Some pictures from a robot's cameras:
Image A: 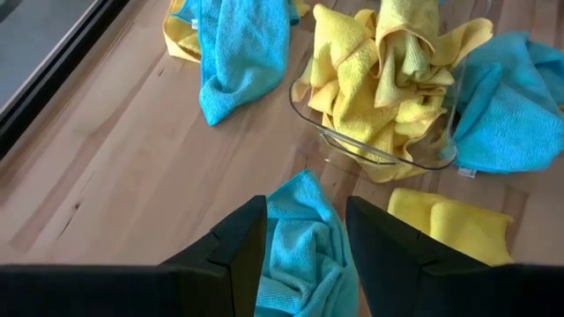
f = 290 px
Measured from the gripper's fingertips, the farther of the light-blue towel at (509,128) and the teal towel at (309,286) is the light-blue towel.
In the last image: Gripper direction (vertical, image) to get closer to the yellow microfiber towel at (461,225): down.
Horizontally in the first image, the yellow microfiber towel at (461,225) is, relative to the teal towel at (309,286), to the right.
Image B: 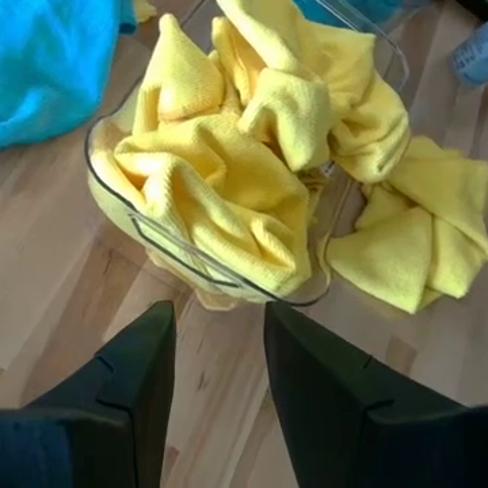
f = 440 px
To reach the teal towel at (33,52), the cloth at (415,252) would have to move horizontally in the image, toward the left.
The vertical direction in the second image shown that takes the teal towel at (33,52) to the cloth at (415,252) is down.
